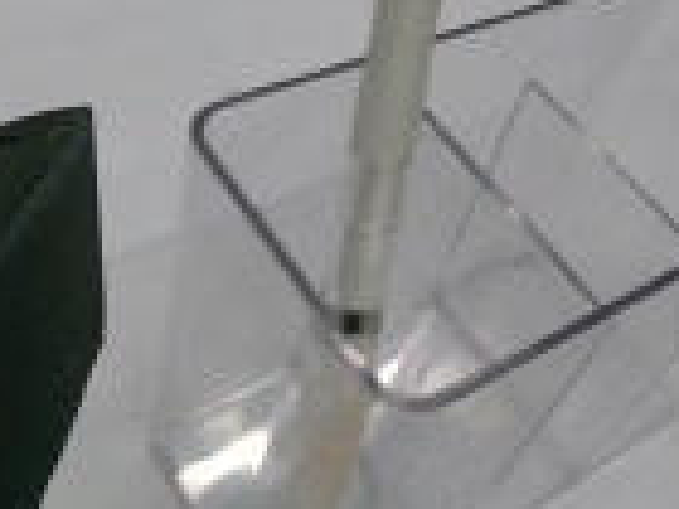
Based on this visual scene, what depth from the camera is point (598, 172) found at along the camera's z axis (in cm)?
21.5

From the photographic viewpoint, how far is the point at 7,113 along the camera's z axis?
0.289m

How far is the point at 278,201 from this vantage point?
0.192 metres

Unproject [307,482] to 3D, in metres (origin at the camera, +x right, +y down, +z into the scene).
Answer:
(-0.005, 0.037, 0.175)

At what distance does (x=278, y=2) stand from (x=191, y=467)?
0.554 ft

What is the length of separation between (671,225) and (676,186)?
0.128 feet

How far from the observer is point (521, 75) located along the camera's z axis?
8.50 inches

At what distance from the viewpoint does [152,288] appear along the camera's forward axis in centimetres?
26.6

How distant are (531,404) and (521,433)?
0.015m

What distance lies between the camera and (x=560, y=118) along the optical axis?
219 mm

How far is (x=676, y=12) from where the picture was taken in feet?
0.733

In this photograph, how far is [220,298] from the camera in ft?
0.586

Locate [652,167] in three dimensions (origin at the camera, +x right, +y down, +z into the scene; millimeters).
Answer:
(72, -20, 241)

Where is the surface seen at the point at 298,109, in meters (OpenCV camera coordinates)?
(-0.007, -0.025, 0.178)

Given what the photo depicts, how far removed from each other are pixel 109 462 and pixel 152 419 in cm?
1.3

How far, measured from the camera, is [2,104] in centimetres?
29.1

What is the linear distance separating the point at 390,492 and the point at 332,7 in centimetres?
21.9
